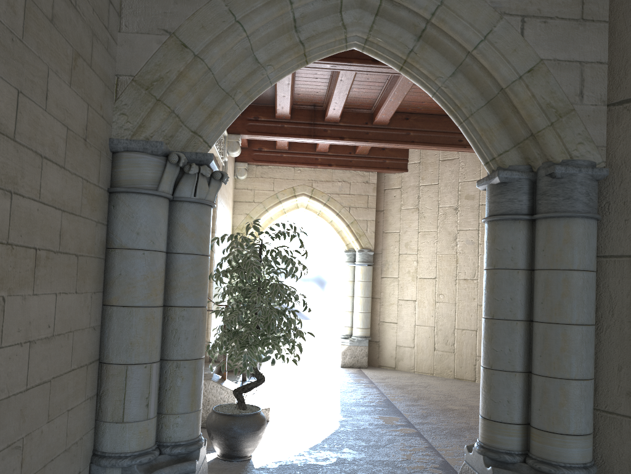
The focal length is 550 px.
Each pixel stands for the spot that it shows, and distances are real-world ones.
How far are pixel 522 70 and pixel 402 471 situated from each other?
8.21 ft

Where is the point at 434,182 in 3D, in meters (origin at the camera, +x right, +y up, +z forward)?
(1.71, 1.14, 7.83)

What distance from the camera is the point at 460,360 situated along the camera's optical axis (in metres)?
7.40

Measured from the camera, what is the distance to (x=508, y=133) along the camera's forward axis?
2.53 metres

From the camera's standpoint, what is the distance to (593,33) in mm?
2417

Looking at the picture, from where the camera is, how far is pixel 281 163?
8002 millimetres

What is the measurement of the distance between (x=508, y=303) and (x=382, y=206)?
599 cm

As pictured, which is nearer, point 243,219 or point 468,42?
point 468,42

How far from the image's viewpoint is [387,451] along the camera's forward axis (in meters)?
3.96

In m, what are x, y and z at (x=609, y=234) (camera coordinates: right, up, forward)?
(1.31, 0.12, 2.43)

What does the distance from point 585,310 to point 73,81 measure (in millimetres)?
2184

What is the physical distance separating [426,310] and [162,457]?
5.92m

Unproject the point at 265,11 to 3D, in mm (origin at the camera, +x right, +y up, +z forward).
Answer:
(-211, 1064, 2318)

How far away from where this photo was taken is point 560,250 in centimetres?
236

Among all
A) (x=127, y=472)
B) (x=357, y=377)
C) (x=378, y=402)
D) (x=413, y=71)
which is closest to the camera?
(x=127, y=472)

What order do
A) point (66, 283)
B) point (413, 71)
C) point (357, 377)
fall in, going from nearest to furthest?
point (66, 283), point (413, 71), point (357, 377)

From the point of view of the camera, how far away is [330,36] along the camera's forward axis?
249 cm

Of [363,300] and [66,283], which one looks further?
[363,300]

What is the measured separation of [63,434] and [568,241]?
2123 mm

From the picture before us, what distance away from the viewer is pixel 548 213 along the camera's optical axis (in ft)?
7.83

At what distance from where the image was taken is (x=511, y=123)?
8.14ft

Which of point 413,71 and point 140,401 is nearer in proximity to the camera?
point 140,401

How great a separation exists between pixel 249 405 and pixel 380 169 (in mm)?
5110
